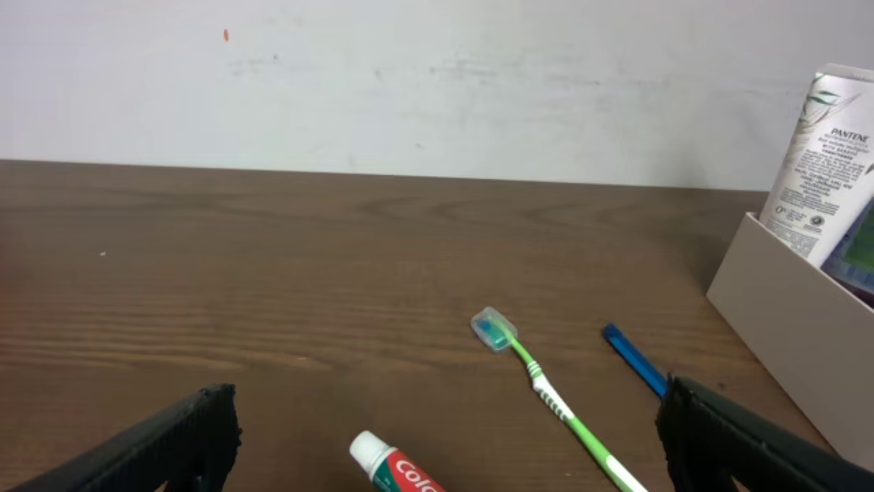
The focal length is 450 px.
> Does the toothbrush near x=496, y=332 sit on the left-hand side of the gripper in this picture? Yes or no?
No.
> How should the TCP move, along its own three axes, to reach the red-and-teal toothpaste tube near x=377, y=462? Roughly is fine.
33 mm left / 137 mm down / 92 mm forward.
> How far should the end effector advance along its axis to be level with the toothbrush near x=496, y=332? Roughly is fine.
211 mm.
